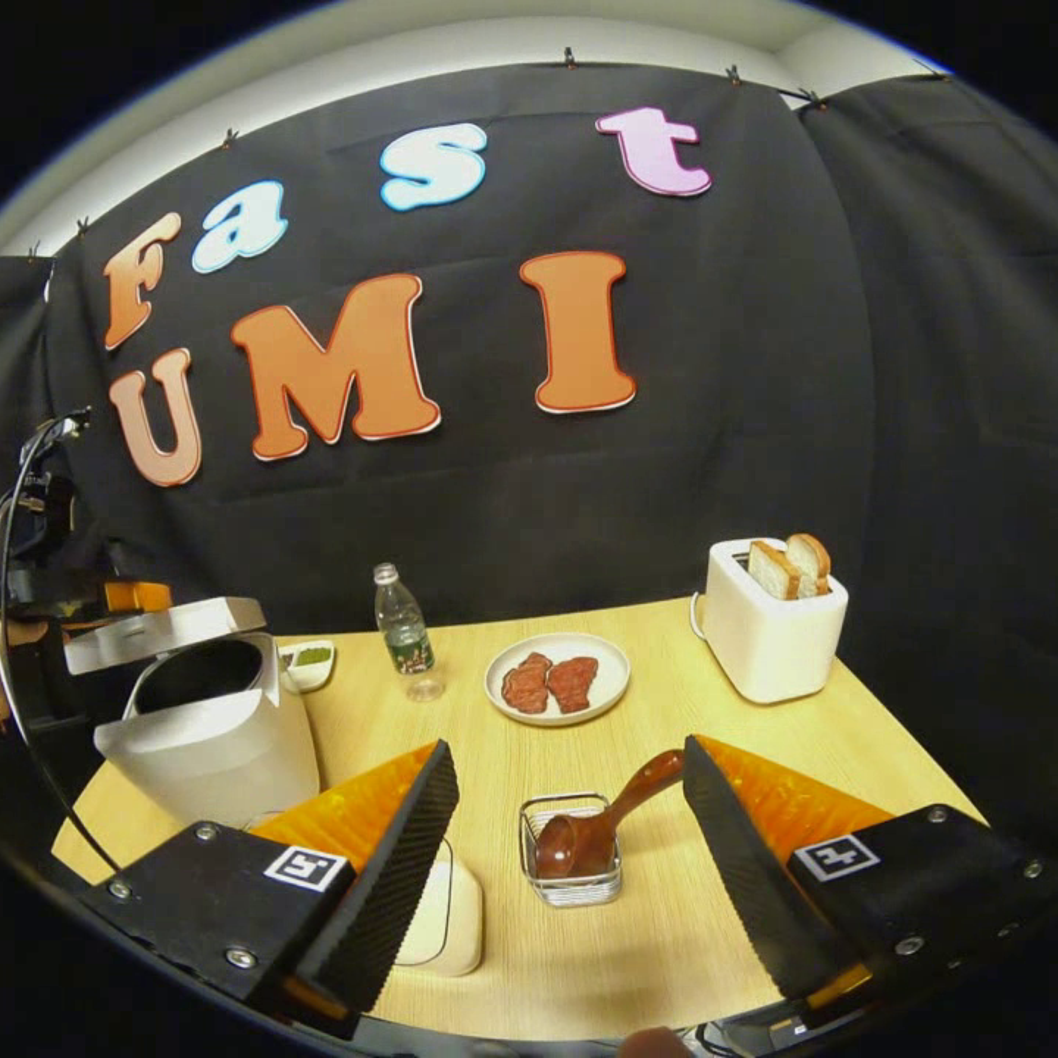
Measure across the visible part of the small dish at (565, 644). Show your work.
True size ≈ 20.6 cm
Edges: (485, 680), (628, 680)
Apparent size = 628 - 485 = 143 px
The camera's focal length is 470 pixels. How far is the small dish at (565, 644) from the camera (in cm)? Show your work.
Distance = focal length * true size / apparent size = 470 * 20.6 / 143 = 67.7 cm
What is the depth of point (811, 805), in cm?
8.5
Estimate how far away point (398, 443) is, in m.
0.749
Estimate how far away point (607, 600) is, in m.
0.887
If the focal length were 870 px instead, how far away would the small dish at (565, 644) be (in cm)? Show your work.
Distance = focal length * true size / apparent size = 870 * 20.6 / 143 = 125.3 cm
